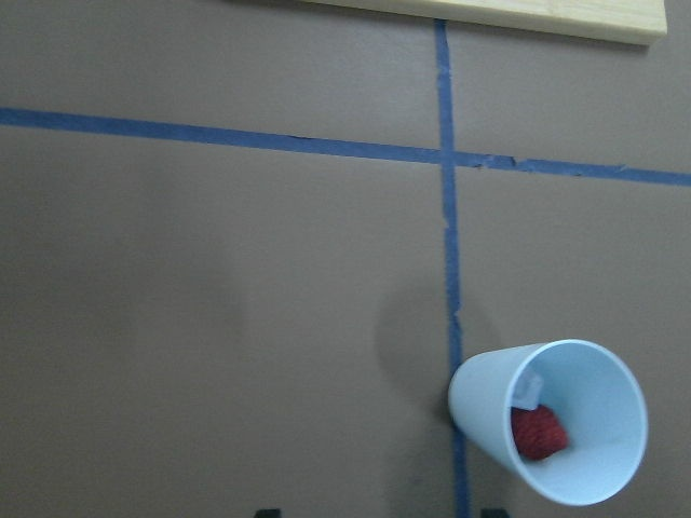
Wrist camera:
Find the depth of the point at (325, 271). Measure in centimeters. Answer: 30.1 cm.
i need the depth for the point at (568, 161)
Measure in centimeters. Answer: 34.8 cm.
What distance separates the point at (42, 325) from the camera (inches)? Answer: 10.4 in.
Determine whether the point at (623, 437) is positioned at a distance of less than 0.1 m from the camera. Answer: No.
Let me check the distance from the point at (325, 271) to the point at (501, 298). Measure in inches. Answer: 4.6 in.
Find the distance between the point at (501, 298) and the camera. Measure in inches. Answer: 12.8 in.
